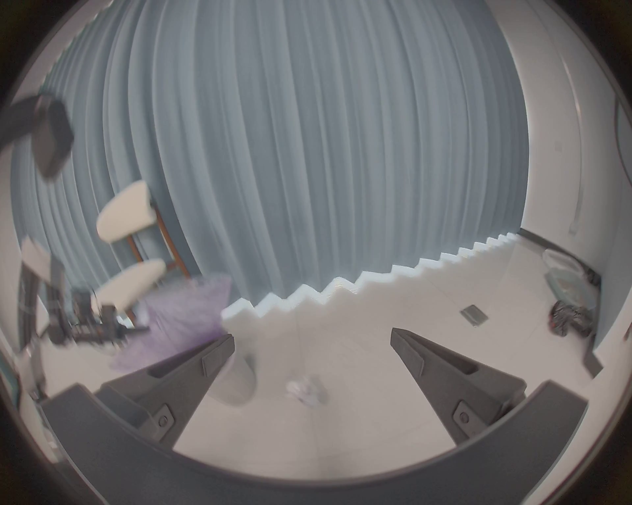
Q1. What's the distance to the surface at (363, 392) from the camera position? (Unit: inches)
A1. Approx. 18.3 in

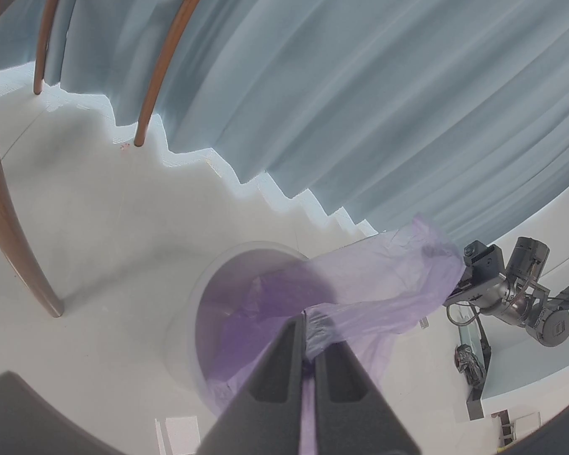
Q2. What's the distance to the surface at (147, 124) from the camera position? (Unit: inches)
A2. Approx. 17.4 in

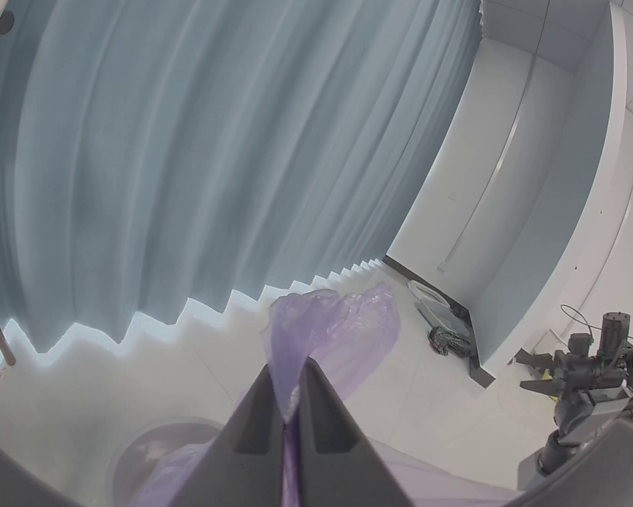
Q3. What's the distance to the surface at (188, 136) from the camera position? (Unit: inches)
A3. Approx. 16.5 in

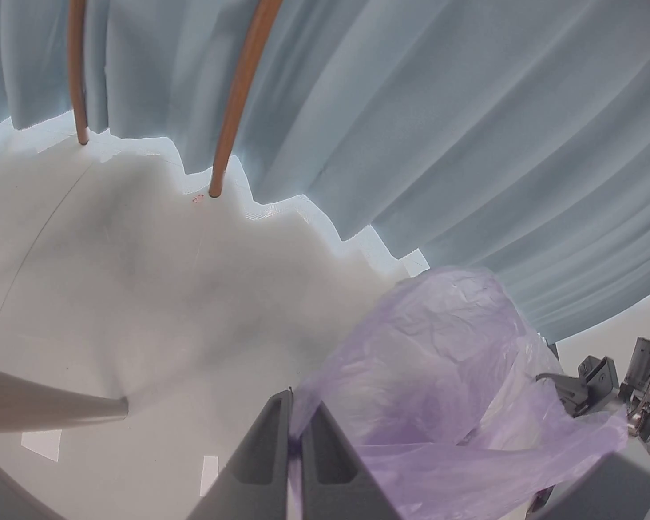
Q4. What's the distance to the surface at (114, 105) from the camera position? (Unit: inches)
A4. Approx. 10.9 in

